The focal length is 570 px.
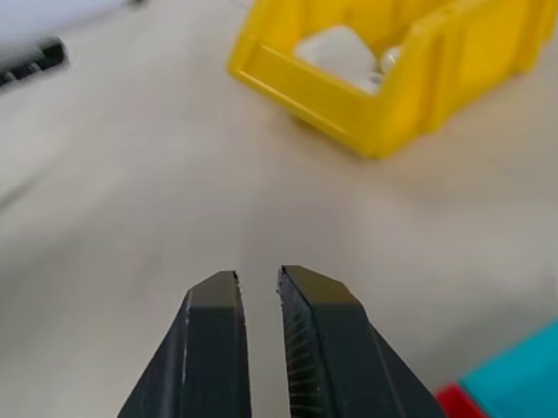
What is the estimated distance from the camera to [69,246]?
11.60 inches

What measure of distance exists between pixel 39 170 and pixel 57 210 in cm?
4.4

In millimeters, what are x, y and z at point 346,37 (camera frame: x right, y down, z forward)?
(43, -111, 384)

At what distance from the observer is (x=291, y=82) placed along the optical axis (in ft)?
1.10

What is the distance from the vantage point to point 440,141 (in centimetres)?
33.8

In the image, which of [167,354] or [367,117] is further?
[367,117]

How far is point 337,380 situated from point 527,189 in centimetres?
27.3

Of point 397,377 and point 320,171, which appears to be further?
point 320,171

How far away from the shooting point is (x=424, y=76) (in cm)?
30.7

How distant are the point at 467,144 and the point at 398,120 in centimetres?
5.2

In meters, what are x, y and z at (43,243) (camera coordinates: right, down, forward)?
(-0.128, 0.018, 0.298)

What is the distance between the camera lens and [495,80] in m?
0.36

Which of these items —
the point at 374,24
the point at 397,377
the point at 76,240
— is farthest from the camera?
the point at 374,24

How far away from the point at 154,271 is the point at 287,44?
0.18 meters

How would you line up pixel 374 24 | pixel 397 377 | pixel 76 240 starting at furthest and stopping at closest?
pixel 374 24
pixel 76 240
pixel 397 377

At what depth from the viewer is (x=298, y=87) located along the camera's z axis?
0.33 m

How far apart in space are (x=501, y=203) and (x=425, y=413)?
0.847 ft

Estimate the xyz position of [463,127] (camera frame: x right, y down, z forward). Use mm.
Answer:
(108, -47, 347)

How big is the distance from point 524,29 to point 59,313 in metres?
0.31

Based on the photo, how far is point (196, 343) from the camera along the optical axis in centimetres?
6.8

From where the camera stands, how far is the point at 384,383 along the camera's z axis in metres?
0.07

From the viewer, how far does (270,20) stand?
0.36m
